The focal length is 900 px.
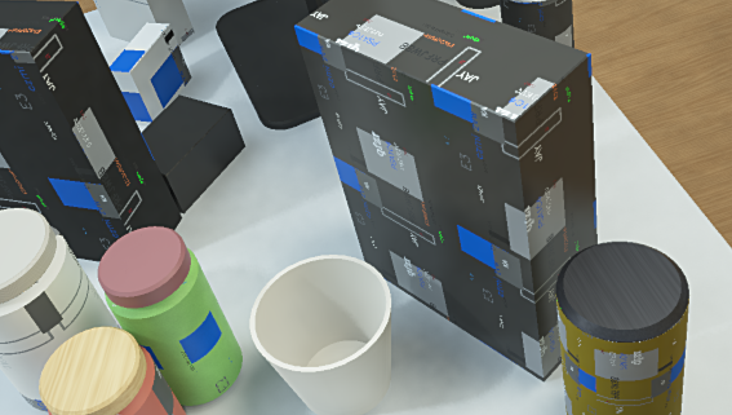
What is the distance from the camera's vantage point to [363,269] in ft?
1.900

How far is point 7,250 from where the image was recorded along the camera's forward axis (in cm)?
56.7

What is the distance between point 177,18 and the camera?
0.931 metres

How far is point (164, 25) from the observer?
0.851 m

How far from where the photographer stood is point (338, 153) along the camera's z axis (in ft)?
1.924

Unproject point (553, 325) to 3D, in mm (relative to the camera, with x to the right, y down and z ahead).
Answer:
(113, 71, 554)

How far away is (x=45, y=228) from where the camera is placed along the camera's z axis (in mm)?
575

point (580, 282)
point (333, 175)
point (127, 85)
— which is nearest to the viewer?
point (580, 282)

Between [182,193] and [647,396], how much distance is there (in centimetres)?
41.5

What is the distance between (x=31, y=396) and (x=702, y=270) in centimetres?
46.7

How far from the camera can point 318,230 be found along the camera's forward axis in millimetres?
713

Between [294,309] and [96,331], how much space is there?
12.9 centimetres

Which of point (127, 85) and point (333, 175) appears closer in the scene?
point (333, 175)

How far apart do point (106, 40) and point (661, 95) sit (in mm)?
1119

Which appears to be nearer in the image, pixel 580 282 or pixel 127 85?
pixel 580 282

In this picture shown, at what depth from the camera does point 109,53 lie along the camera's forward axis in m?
0.962

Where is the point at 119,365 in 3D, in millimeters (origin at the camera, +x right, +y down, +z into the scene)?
(-147, 94, 533)
